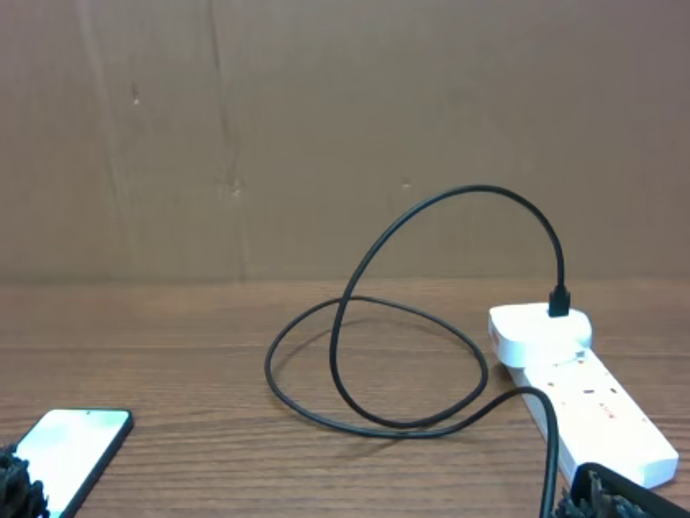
> Side offset from my fingertips to the socket at (612, 430), in cm?
right: 18.6
> How far away does the socket at (612, 430) sit from the point where this was shot, in cm?
33.1
